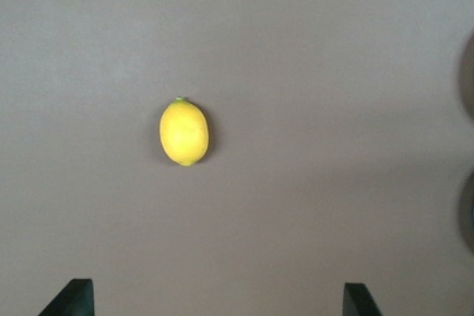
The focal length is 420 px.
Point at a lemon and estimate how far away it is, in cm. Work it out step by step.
Location: (182, 121)
Edges: (184, 98), (184, 165)
Size in the image = 165 - 98 = 67 px
True size ≈ 8.8 cm
Distance from the camera = focal length × true size / size in the image = 420 × 8.8 / 67 = 55.2 cm
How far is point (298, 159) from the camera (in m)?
0.599
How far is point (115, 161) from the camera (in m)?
0.592
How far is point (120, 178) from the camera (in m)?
0.596
